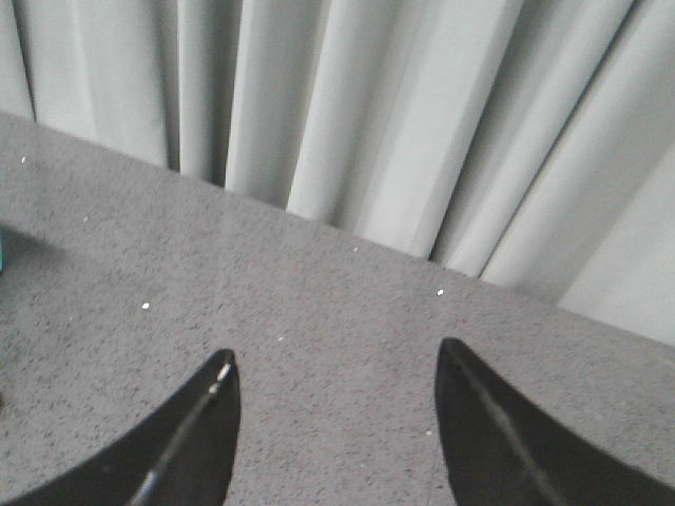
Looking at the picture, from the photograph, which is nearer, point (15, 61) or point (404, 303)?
point (404, 303)

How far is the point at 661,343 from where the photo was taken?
581 mm

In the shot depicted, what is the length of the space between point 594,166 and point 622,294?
6.98 inches

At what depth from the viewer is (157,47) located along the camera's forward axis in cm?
58.4

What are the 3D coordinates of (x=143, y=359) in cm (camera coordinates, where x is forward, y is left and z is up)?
(42.0, 15.3, -9.6)

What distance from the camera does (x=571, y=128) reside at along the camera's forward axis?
50.2cm

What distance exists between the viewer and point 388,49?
1.786ft

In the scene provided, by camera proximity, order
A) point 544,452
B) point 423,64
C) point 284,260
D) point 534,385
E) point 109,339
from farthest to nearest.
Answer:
point 284,260 → point 423,64 → point 534,385 → point 109,339 → point 544,452

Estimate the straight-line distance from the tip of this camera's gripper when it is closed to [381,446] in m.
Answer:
0.313

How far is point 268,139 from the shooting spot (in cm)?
62.6

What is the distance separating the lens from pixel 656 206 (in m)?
0.555

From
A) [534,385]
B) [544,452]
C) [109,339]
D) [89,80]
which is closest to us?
[544,452]

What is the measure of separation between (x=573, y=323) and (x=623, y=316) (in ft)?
0.247

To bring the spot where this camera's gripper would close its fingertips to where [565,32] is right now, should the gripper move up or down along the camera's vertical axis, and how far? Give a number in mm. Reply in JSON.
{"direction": "up", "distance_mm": 218}

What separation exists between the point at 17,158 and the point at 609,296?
0.705 meters

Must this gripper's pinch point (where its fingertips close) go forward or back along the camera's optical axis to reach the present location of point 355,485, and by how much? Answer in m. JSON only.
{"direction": "forward", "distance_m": 0.255}

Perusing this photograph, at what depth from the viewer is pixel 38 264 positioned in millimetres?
480

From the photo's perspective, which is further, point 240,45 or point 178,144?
point 178,144

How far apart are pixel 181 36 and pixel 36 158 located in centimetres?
23.1

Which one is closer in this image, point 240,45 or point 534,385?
point 534,385

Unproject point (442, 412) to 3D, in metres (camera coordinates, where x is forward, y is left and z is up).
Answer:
(0.108, -0.022, -0.036)

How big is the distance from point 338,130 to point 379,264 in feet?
0.516

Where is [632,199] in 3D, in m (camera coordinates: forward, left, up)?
(0.564, -0.321, 0.044)

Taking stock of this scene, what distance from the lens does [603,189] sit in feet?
1.773

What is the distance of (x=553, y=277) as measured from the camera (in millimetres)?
618

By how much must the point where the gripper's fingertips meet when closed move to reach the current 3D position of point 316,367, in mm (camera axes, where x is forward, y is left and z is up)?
(334, 18, -78)

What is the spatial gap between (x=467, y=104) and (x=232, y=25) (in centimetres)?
27.3
